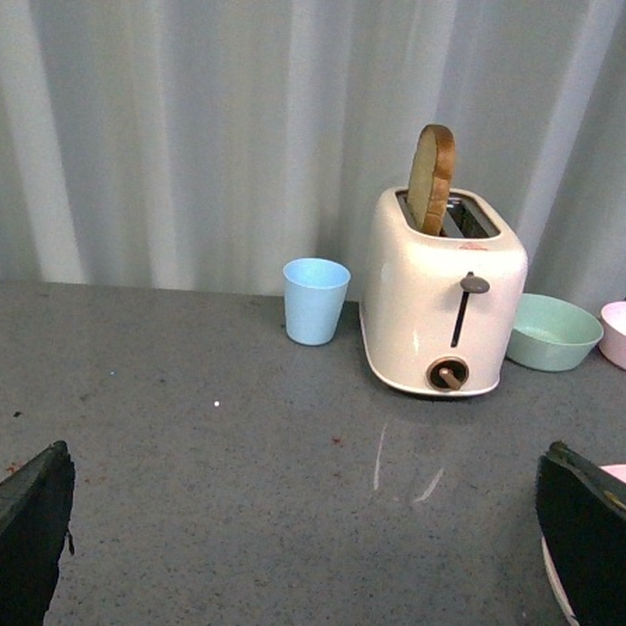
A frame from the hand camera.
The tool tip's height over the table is 27.4 centimetres.
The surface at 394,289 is 11.5 centimetres above the table.
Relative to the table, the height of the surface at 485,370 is 4.3 centimetres.
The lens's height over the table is 34.5 centimetres.
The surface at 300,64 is 29.3 centimetres above the table.
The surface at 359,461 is 0.0 centimetres above the table.
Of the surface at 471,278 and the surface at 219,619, the surface at 219,619 is lower.
